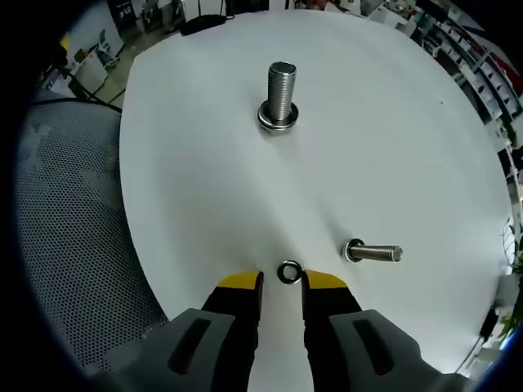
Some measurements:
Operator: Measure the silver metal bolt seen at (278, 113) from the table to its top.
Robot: 0.067 m
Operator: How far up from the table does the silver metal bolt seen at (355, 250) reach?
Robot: 0.061 m
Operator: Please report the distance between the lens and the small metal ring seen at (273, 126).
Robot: 0.140 m
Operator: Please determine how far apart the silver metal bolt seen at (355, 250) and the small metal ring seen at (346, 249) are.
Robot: 0.010 m
